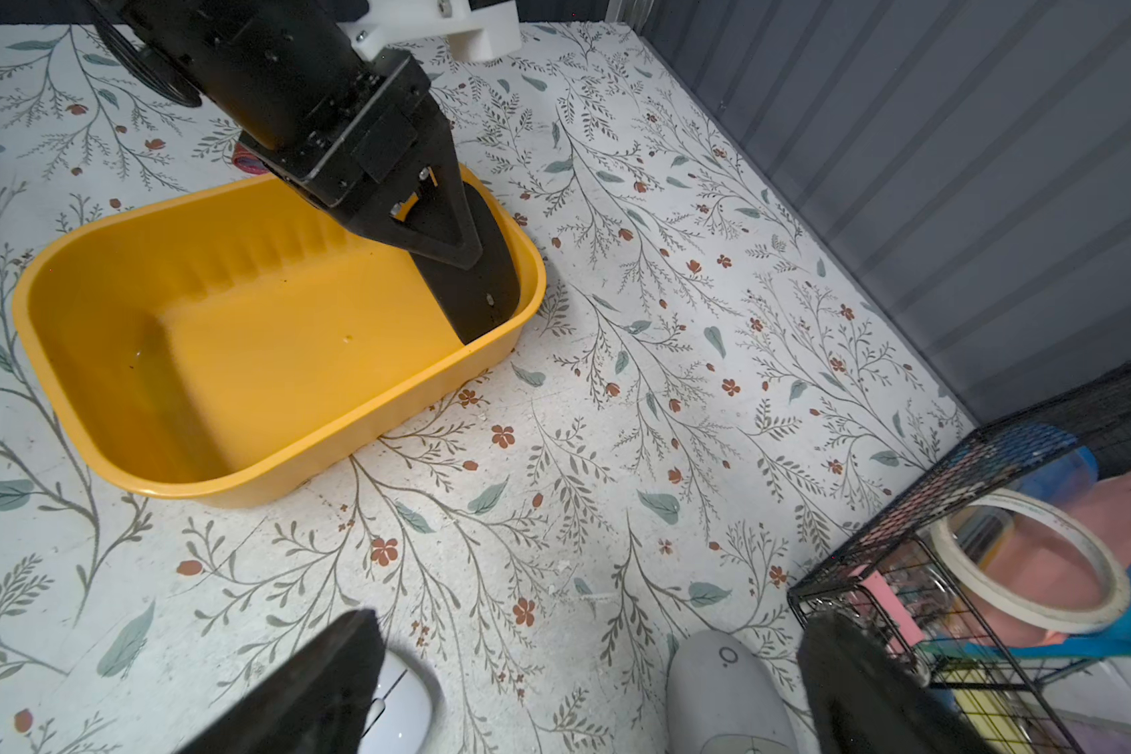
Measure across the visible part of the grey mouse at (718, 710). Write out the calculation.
Real size ≈ 6.5 cm
Endpoints: (667, 714), (785, 707)
Size in pixels = √((785 − 667)² + (714 − 707)²) = 118 px
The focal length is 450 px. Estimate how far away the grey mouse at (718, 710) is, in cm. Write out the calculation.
Depth = focal length × real size / size in pixels = 450 × 6.5 / 118 = 24.8 cm
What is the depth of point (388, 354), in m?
0.309
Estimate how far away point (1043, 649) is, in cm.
25.2
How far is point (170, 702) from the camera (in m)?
0.207
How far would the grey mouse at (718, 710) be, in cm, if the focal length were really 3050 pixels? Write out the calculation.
Depth = focal length × real size / size in pixels = 3050 × 6.5 / 118 = 168.0 cm
